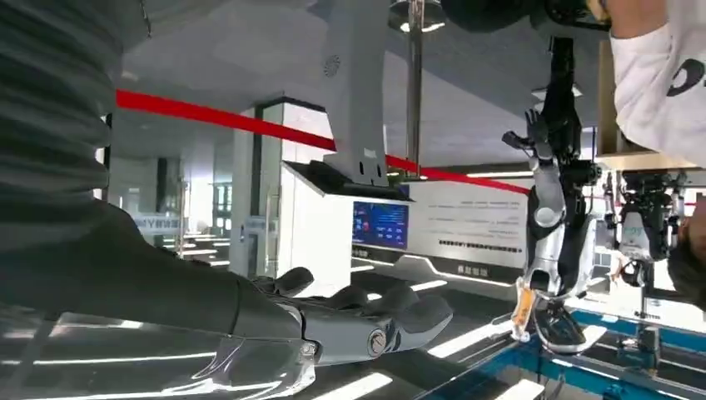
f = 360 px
What depth does the camera see the spot at pixel column 545, row 143 at, in feet? Tell me briefly. About 5.1 feet.
need distance the spot at pixel column 576, row 289 to the spot at pixel column 539, row 229
I need it in feet. Tell me briefly. About 1.1 feet.
is the camera less than 9 feet away from the spot at pixel column 535, row 147 yes
How much is the distance from the spot at pixel column 534, row 251 to the spot at pixel column 545, row 143, in feet? Answer in a sentence. I get 1.5 feet.
